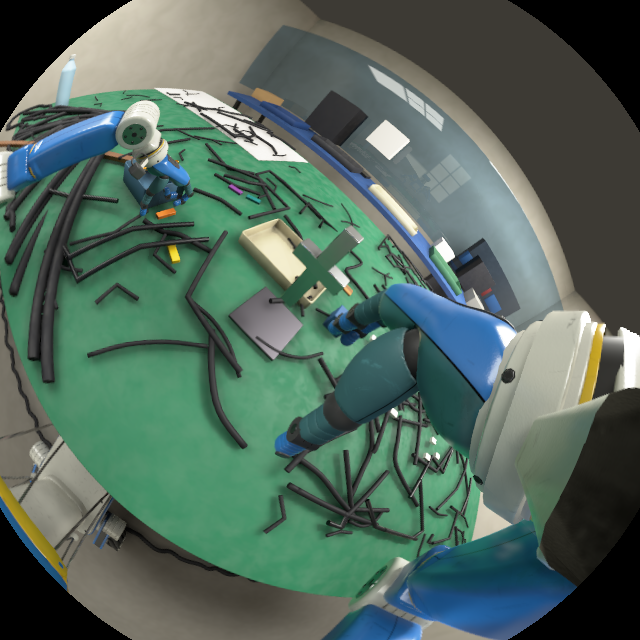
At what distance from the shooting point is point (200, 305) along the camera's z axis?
1.224 feet

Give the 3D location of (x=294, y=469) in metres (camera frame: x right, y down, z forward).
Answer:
(-0.045, 0.265, 0.334)

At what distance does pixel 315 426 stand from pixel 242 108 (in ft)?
16.30

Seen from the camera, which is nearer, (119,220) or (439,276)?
(119,220)

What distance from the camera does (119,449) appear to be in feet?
0.60

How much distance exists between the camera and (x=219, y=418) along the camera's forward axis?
0.965 feet

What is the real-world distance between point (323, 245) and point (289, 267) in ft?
0.71

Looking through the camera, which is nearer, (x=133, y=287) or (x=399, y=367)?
(x=399, y=367)

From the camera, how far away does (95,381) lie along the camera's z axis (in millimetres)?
200

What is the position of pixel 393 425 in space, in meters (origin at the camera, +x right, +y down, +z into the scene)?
(0.198, 0.284, 0.534)

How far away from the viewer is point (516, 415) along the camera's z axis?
0.03 meters

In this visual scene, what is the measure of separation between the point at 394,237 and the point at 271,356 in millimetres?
3433

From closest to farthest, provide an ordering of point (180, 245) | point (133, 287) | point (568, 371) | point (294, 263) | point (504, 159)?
point (568, 371) < point (133, 287) < point (180, 245) < point (294, 263) < point (504, 159)

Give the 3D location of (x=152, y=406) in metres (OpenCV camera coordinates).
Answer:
(-0.247, 0.128, 0.248)

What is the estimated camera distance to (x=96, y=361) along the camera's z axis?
212mm

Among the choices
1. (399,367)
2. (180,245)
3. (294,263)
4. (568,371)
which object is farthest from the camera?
(294,263)

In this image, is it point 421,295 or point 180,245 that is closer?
point 421,295

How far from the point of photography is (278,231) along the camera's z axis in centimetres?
60.7

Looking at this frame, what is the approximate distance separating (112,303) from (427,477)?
893mm

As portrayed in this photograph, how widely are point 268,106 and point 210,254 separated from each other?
240.9cm

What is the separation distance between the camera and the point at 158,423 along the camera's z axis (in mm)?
242

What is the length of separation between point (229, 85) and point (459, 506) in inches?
203.74

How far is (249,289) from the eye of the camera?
1.509 ft
